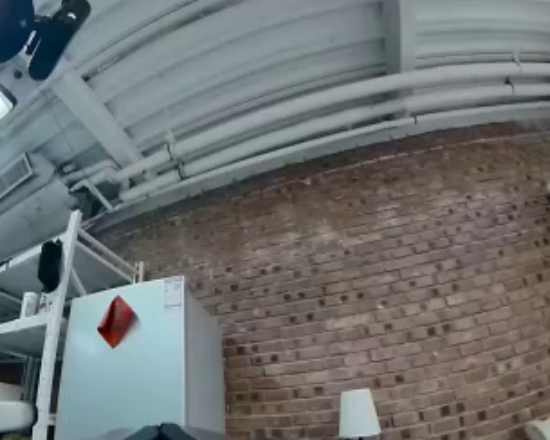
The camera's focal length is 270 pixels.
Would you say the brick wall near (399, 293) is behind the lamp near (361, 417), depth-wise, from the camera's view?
yes
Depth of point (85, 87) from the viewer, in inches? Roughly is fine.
Approximately 57 in.
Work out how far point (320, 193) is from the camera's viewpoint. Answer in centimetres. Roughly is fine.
179 cm, roughly.
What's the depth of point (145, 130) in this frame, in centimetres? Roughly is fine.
Close to 186 cm.
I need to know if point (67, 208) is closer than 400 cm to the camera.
yes
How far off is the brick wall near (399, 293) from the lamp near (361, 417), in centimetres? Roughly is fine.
Just about 64 cm.
